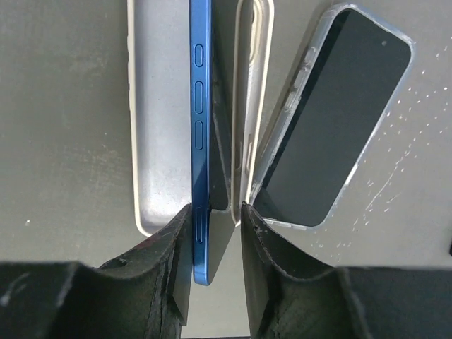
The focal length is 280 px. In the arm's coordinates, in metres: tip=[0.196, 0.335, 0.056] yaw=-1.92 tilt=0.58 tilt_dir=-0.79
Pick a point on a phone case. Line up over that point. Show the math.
Phone case: at (272, 144)
Spot straight below the gripper: (219, 209)
Gap right in the picture ≈ 0.046 m
Gap up in the picture ≈ 0.024 m
Picture right, in the arm's axes = (cos(yaw), sin(yaw)) = (cos(-1.92), sin(-1.92)) = (-0.342, -0.940)
Picture up, in the arm's axes = (-sin(yaw), cos(yaw)) = (0.940, -0.342)
Move = gap right × picture right + gap up × picture up = 0.046 × (-0.342, -0.940) + 0.024 × (0.940, -0.342) = (0.007, -0.051) m
Goal = tip + move = (0.196, 0.335) + (0.007, -0.051) = (0.203, 0.284) m
Distance to move = √(0.007² + (-0.051)²) = 0.051 m
Lined up already (within 0.02 m)? 0.051 ≥ 0.02, so no
